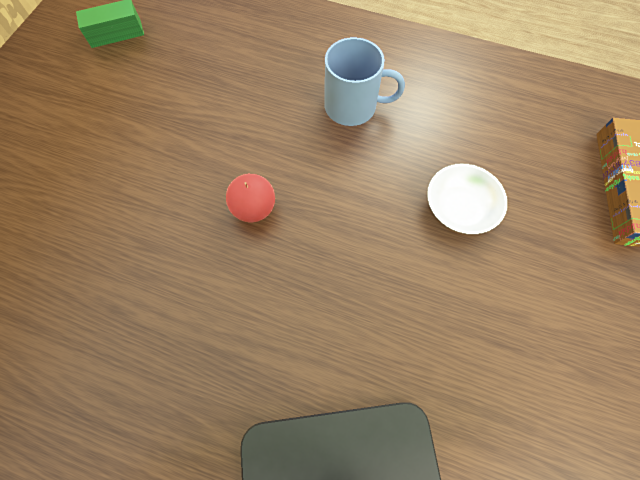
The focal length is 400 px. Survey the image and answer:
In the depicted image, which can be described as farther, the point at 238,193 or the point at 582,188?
the point at 582,188

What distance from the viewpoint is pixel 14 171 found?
610 mm

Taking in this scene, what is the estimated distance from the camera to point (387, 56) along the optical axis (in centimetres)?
69.6

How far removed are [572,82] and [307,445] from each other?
694 mm

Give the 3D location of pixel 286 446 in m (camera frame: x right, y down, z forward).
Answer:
(-0.038, 0.235, 0.460)

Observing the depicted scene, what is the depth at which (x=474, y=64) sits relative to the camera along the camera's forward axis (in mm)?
688

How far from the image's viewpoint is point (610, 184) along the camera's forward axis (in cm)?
58.5

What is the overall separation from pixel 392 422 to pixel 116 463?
1.052 feet

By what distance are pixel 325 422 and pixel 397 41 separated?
62.3 centimetres

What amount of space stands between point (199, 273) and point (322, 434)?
25.8cm

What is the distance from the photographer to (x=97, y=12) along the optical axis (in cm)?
68.0

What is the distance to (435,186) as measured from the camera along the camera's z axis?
0.578 metres

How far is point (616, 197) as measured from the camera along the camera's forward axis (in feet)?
1.868

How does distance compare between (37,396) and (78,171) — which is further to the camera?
(78,171)

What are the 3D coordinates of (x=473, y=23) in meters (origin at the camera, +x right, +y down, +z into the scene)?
(0.683, -0.963, 1.798)

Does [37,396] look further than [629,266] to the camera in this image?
No

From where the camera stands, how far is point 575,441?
0.471m
